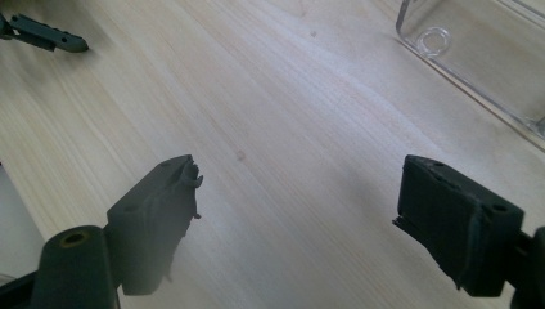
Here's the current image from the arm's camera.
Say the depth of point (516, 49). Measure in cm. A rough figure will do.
about 14 centimeters

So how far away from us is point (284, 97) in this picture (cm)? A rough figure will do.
about 17 centimeters

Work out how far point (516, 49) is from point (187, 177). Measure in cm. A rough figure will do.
about 17 centimeters

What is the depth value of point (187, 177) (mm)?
about 88 millimeters

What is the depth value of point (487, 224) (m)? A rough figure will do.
about 0.06 meters

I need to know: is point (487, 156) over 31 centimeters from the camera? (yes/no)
no

